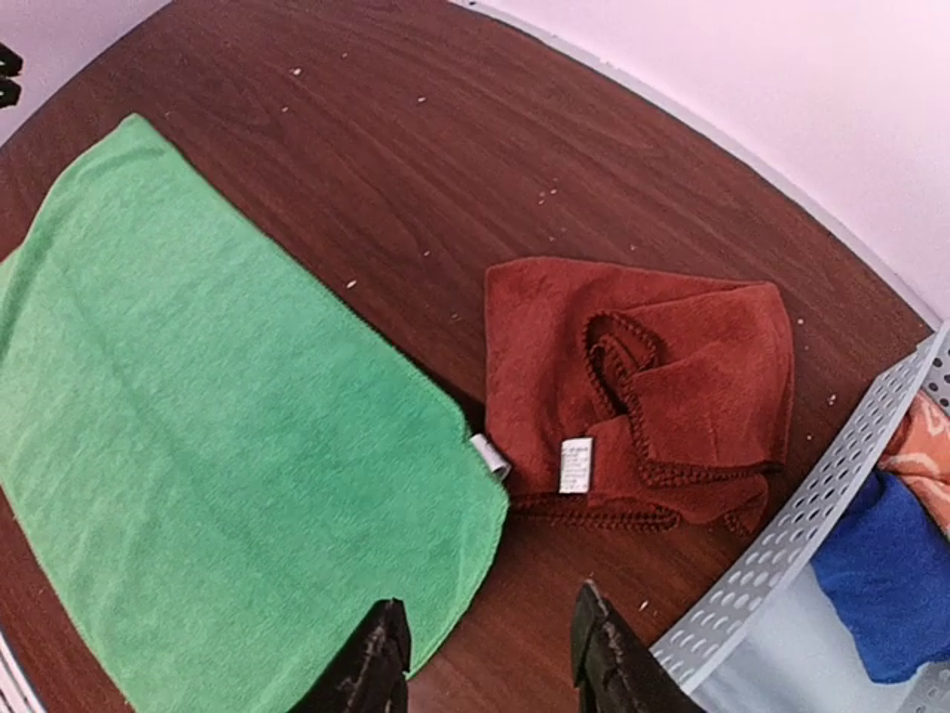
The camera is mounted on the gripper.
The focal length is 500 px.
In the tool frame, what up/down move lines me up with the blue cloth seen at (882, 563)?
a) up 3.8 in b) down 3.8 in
b
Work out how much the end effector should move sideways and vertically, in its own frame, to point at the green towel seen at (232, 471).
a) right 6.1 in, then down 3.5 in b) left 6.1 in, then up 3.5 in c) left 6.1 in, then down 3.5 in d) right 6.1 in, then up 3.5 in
c
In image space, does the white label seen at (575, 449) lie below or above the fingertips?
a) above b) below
a
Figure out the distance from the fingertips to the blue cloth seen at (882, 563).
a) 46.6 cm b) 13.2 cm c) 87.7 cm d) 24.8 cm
d
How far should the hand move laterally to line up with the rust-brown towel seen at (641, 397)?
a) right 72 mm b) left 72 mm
a
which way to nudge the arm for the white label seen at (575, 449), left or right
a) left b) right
b
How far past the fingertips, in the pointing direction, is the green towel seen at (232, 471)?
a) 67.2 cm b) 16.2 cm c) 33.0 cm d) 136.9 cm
b
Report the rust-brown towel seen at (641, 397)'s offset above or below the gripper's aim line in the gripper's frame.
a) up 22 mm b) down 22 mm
b
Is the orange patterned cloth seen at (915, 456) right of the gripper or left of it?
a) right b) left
a
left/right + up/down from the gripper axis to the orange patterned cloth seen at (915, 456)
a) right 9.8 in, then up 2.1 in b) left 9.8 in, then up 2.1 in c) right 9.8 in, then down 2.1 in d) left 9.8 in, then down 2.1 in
c
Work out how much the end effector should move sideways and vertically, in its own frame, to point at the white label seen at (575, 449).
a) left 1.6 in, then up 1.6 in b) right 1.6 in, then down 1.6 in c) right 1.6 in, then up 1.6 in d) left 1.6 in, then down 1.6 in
b
